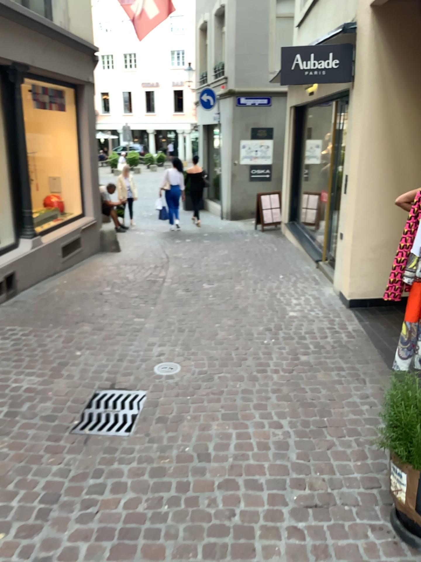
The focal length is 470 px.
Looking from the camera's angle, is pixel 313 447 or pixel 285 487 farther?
pixel 313 447

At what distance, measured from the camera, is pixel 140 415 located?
119 inches

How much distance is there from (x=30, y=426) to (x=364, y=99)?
393cm

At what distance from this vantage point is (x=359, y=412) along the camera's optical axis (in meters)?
2.94

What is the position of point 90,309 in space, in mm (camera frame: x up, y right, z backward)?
(-362, -1250, -4945)

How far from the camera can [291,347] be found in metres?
3.98

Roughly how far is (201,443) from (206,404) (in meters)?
0.45

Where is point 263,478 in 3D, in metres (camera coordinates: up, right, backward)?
(-1.01, 0.27, -2.35)

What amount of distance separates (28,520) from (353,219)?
3.81 metres

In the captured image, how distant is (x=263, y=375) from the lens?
348 centimetres

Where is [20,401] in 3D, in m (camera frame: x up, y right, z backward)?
(-0.84, -1.25, -3.12)

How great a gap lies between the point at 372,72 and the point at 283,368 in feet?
9.40

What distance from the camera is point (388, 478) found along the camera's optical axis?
2139 millimetres

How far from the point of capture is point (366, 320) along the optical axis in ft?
15.1

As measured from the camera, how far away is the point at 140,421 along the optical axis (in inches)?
115

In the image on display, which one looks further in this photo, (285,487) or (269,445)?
(269,445)

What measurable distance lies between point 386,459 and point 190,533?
958mm

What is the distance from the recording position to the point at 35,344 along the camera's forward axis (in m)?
4.02

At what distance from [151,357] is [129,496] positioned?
5.34ft

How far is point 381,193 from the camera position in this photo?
4648mm
